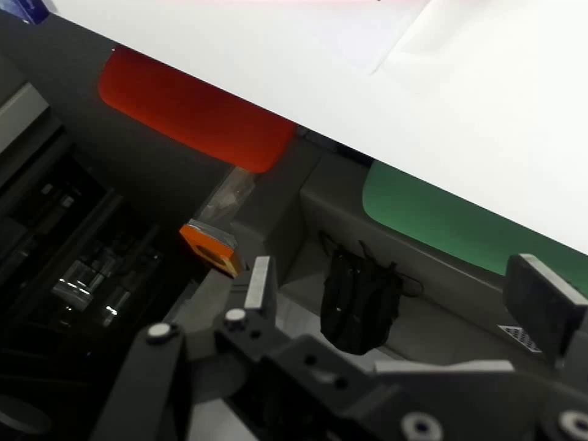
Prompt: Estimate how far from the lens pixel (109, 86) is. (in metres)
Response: The estimated depth of pixel (109, 86) from the camera is 0.887 m.

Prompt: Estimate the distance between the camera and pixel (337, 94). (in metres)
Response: The picture puts pixel (337, 94) at a depth of 0.523 m.

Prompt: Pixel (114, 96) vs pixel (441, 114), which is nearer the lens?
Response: For pixel (114, 96) versus pixel (441, 114), closer to the camera is pixel (441, 114).

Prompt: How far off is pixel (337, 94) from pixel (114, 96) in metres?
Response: Measured point to point, pixel (114, 96) and pixel (337, 94) are 0.569 m apart.

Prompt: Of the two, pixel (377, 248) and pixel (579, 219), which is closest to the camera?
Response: Between pixel (377, 248) and pixel (579, 219), the lens is nearest to pixel (579, 219).

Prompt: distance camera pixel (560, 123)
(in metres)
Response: From where the picture was taken, pixel (560, 123) is about 0.384 m away.

